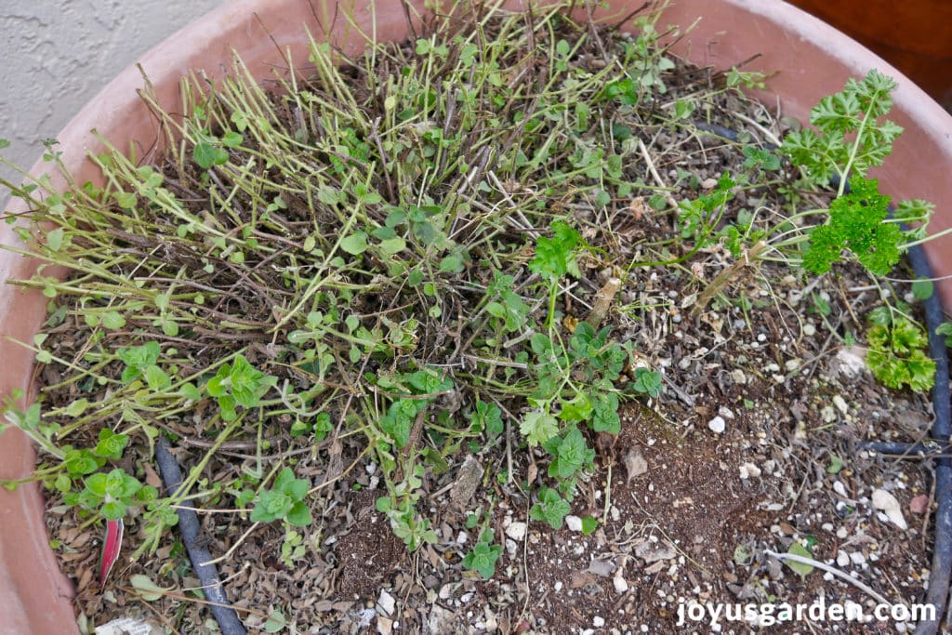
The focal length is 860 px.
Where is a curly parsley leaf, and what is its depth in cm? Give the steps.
Location: (856, 231)
Edges: (808, 271), (888, 204)
Size in the image = √((888 - 808)² + (271 - 204)²) = 104 px
Real size ≈ 5.2 cm
Depth = focal length × real size / size in the image = 860 × 5.2 / 104 = 43.0 cm
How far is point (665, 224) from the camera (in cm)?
51.9
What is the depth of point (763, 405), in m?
0.480
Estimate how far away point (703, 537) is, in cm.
44.8
